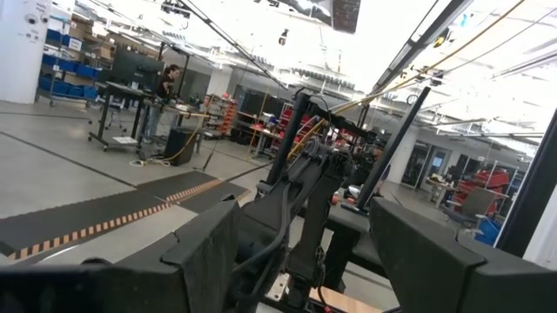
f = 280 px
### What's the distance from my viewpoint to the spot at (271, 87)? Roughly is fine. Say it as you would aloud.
Five hundred thirty-six centimetres.

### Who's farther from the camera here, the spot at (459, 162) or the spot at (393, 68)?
The spot at (459, 162).

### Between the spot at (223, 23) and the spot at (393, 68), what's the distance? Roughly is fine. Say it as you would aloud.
Three hundred eleven centimetres.

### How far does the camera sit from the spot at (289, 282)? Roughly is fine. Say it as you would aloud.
Sixty-seven centimetres.

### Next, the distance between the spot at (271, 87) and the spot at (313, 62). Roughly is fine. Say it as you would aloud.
Ninety-one centimetres.

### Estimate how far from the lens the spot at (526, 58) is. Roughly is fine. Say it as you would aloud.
Three hundred thirty-three centimetres.

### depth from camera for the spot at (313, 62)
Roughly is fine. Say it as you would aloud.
Five hundred seven centimetres.

